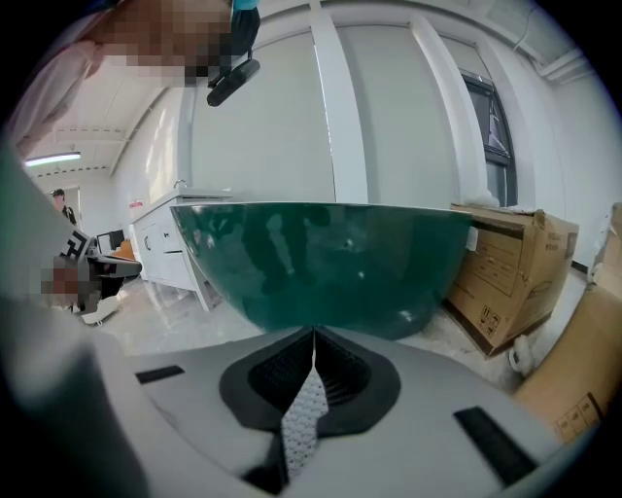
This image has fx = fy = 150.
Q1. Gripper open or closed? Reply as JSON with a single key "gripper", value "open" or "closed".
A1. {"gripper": "closed"}

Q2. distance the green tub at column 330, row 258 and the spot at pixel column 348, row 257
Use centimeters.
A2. 4.3

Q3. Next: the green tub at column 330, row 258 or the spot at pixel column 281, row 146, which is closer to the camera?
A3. green tub at column 330, row 258

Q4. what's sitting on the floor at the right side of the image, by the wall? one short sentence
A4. It's a brown cardboard box.

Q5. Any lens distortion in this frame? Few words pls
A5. Yes, strong fisheye distortion.

